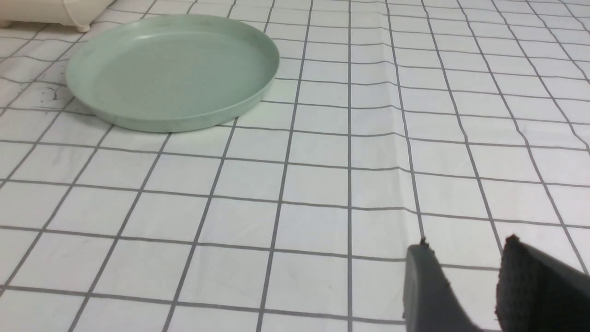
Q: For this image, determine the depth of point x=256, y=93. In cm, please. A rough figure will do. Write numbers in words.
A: Thirty-four centimetres
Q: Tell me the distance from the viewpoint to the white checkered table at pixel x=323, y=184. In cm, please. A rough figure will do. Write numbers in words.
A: Twenty-eight centimetres
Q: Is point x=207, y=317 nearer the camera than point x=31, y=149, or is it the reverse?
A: Point x=207, y=317
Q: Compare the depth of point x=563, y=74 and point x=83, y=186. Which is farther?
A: Point x=563, y=74
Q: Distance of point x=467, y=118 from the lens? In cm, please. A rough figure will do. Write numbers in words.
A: Thirty-three centimetres
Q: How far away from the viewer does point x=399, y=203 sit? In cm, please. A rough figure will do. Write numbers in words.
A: Twenty-seven centimetres
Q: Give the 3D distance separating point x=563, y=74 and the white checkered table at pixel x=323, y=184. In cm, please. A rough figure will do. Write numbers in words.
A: Twenty-six centimetres
